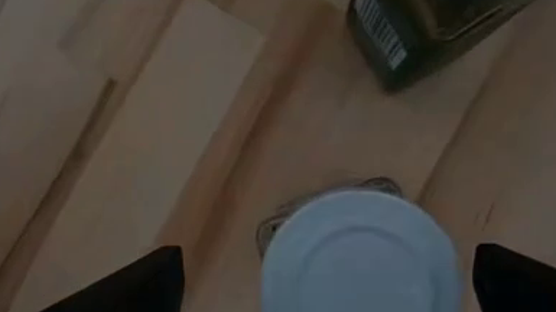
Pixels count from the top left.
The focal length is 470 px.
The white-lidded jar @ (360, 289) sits 0.6 inches from the gripper's fingertips.
